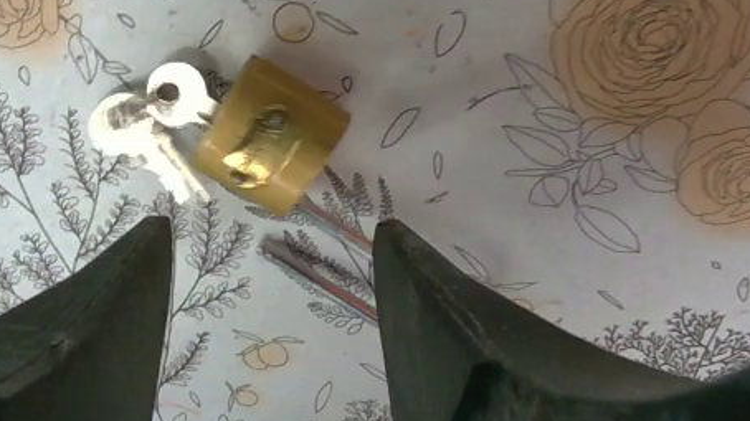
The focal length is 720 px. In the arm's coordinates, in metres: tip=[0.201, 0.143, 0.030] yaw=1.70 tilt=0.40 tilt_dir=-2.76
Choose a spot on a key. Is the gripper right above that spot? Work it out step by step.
Key: pixel (131, 136)
Where the gripper would land: (275, 215)
Error right in the picture: about -0.037 m
Error up in the picture: about 0.007 m
Picture right, in the arm's axes = (cos(yaw), sin(yaw)) = (cos(1.70), sin(1.70)) = (-0.129, 0.992)
Picture up, in the arm's axes = (-sin(yaw), cos(yaw)) = (-0.992, -0.129)
Move = error right * picture right + error up * picture up = -0.037 * (-0.129, 0.992) + 0.007 * (-0.992, -0.129) = (-0.002, -0.038) m
Goal = tip + move = (0.201, 0.143) + (-0.002, -0.038) = (0.199, 0.105) m
Distance to move = sqrt((-0.002)^2 + (-0.038)^2) = 0.038 m
Lined up (within 0.02 m)? 0.038 >= 0.02, so no
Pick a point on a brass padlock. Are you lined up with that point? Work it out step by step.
Brass padlock: pixel (276, 129)
Where the gripper would land: (275, 215)
Error right in the picture: about 0.001 m
Error up in the picture: about 0.020 m
Picture right, in the arm's axes = (cos(yaw), sin(yaw)) = (cos(1.70), sin(1.70)) = (-0.129, 0.992)
Picture up, in the arm's axes = (-sin(yaw), cos(yaw)) = (-0.992, -0.129)
Move = error right * picture right + error up * picture up = 0.001 * (-0.129, 0.992) + 0.020 * (-0.992, -0.129) = (-0.020, -0.002) m
Goal = tip + move = (0.201, 0.143) + (-0.020, -0.002) = (0.181, 0.141) m
Distance to move = sqrt((-0.020)^2 + (-0.002)^2) = 0.02010 m
Lined up (within 0.02 m)? 0.02010 >= 0.02, so no
